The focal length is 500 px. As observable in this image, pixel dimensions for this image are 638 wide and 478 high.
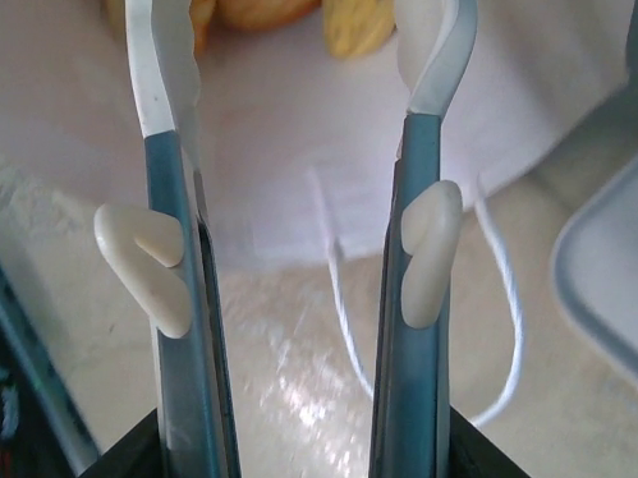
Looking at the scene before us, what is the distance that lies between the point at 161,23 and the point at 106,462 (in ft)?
0.262

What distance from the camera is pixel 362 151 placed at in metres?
0.271

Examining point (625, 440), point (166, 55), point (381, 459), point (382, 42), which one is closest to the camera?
point (381, 459)

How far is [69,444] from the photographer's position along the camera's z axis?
33.5 cm

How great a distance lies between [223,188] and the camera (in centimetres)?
30.0

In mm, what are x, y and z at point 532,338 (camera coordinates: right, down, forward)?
(95, 44, 226)

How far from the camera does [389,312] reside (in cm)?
7.9

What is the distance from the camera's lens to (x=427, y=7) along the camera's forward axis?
0.107 m

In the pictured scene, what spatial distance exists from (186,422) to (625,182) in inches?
8.56

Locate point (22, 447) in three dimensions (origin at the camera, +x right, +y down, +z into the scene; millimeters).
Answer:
(-214, 151, 344)

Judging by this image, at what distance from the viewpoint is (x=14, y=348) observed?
0.373 meters

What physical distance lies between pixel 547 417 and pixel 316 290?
0.412 ft

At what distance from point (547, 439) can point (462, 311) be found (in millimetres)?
65

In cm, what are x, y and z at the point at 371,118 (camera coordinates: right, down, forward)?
(2.8, -6.4, 27.0)

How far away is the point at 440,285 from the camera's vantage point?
7.6 cm

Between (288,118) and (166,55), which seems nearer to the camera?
(166,55)

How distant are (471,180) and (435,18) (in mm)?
147

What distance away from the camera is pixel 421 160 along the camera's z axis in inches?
3.44

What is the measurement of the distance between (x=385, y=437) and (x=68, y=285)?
0.347 metres

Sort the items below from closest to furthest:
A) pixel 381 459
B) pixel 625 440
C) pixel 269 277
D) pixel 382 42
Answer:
1. pixel 381 459
2. pixel 625 440
3. pixel 382 42
4. pixel 269 277

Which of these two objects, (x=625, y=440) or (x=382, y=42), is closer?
(x=625, y=440)

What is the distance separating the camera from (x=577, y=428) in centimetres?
21.4

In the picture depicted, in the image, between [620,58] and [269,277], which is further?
[269,277]
